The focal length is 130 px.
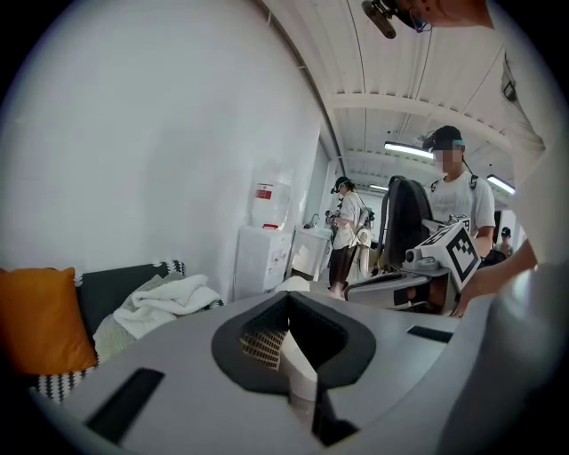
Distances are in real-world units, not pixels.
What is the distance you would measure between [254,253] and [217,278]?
0.334 m

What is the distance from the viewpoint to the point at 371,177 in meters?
4.261

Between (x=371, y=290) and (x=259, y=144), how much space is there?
3.567 ft

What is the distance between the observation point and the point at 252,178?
3.145 feet

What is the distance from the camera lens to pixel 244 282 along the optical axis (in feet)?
3.047

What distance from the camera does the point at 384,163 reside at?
3.016m

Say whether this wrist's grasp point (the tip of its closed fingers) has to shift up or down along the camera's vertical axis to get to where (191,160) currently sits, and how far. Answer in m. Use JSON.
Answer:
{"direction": "up", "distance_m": 0.385}

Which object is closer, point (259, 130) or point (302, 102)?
point (259, 130)

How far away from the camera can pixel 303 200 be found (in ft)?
6.183

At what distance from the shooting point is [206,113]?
1.717ft

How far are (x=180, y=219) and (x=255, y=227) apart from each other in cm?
46.5

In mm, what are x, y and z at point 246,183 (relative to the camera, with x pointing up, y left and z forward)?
(308, 278, 917)

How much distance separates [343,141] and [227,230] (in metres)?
3.307

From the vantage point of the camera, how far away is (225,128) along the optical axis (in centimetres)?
64.9

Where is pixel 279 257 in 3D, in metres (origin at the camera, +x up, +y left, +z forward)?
(-0.217, 0.042, 0.925)

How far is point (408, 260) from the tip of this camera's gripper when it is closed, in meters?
0.189

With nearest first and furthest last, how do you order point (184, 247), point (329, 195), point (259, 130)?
point (184, 247)
point (259, 130)
point (329, 195)

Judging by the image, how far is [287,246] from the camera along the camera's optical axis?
3.236ft

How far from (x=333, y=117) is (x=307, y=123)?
746 mm

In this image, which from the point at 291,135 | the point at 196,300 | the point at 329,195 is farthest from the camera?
the point at 329,195

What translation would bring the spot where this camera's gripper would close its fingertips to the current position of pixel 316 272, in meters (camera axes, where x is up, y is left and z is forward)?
(-0.579, -0.410, 1.656)

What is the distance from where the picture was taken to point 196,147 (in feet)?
1.820

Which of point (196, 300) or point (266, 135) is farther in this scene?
point (266, 135)

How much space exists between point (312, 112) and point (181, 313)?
2335 mm

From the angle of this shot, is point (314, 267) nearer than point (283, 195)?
No

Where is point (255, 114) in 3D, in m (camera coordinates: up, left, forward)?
(0.814, 0.217, 0.792)

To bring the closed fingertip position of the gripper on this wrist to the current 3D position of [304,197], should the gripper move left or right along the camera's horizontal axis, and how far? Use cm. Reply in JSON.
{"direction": "right", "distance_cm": 26.1}
